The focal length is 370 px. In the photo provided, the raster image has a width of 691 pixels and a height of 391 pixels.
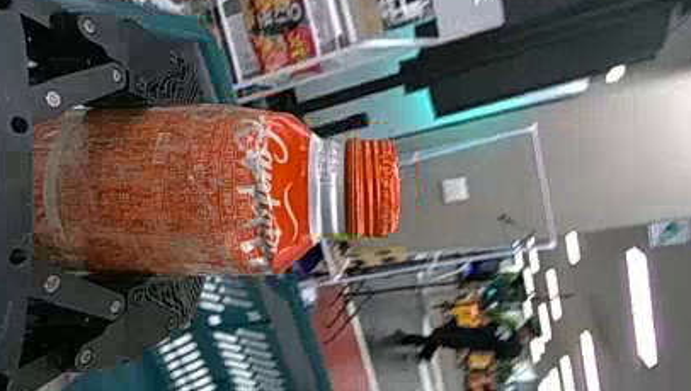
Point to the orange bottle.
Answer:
(164, 192)

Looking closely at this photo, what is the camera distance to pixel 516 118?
6.188 feet

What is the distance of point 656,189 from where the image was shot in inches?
70.94

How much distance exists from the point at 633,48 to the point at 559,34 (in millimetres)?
260

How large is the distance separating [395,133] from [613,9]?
117.5cm

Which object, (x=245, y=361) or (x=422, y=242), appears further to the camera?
(x=422, y=242)

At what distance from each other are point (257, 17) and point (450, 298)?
5328 millimetres

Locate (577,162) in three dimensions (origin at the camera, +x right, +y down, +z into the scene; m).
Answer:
(1.173, -0.168, 1.862)

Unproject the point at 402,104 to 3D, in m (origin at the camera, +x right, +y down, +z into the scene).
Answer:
(0.316, -0.506, 2.044)

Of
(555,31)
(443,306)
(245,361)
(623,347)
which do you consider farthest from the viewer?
(443,306)

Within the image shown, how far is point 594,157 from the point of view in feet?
6.020

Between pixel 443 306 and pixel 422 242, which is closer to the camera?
pixel 422 242

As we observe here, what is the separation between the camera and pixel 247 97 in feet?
4.630

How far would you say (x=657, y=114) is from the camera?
1718mm

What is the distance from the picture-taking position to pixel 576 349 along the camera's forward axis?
467.2 centimetres

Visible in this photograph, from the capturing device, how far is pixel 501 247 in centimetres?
208.5

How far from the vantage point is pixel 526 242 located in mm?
1947

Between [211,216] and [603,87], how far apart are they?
222.8cm
